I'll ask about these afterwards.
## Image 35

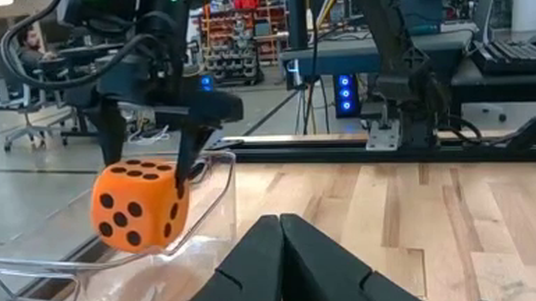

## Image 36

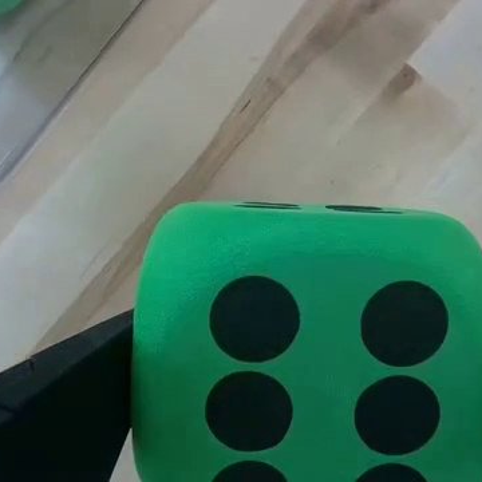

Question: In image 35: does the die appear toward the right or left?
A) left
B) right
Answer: A) left

